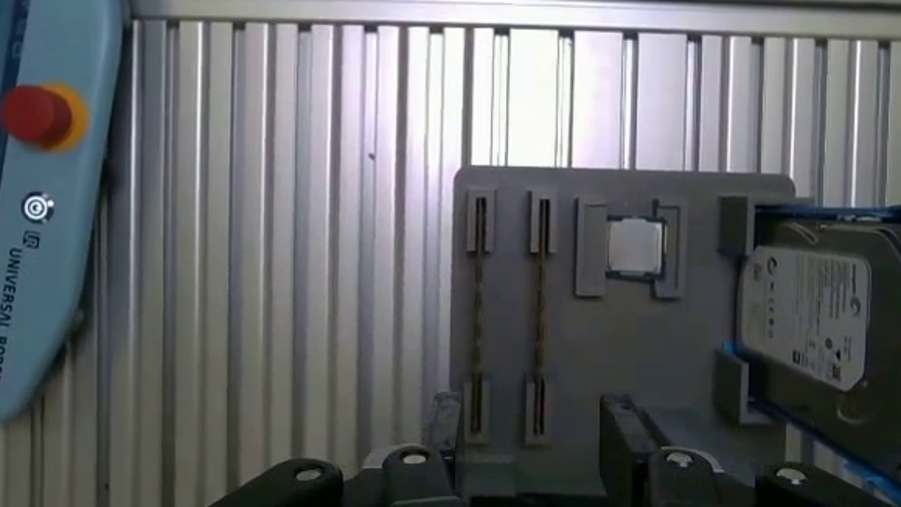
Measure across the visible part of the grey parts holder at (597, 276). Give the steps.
Real size ≈ 16.8 cm
Edges: (452, 329), (730, 337)
Size in pixels = sqrt((730 - 452)^2 + (337 - 329)^2) = 278 px
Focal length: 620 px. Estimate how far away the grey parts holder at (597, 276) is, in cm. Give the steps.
Depth = focal length * real size / size in pixels = 620 * 16.8 / 278 = 37.5 cm
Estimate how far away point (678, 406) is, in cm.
37.1
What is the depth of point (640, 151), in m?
0.372
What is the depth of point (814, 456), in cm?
38.0
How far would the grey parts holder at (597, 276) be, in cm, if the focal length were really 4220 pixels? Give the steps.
Depth = focal length * real size / size in pixels = 4220 * 16.8 / 278 = 255.0 cm
